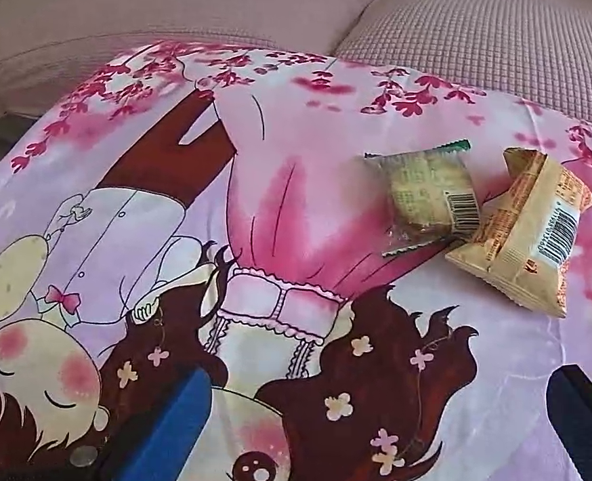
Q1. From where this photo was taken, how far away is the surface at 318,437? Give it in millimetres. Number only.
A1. 166

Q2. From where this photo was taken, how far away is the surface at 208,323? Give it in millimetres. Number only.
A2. 203

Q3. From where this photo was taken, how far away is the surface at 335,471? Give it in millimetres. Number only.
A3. 156

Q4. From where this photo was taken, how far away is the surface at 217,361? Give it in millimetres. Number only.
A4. 192

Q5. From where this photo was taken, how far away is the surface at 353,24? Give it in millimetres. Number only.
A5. 452

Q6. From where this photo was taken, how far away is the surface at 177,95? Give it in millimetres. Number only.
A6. 313

